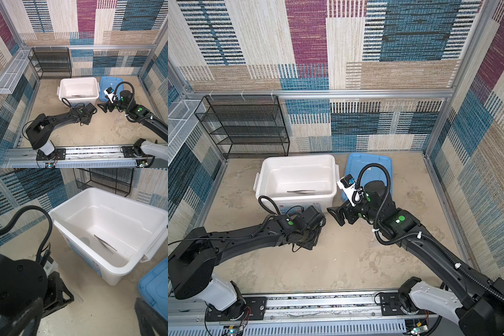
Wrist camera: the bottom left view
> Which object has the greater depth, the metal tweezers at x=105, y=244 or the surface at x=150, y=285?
metal tweezers at x=105, y=244
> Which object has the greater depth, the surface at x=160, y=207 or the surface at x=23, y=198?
surface at x=23, y=198
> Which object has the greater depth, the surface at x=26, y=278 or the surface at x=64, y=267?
surface at x=64, y=267
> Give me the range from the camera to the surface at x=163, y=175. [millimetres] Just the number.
367
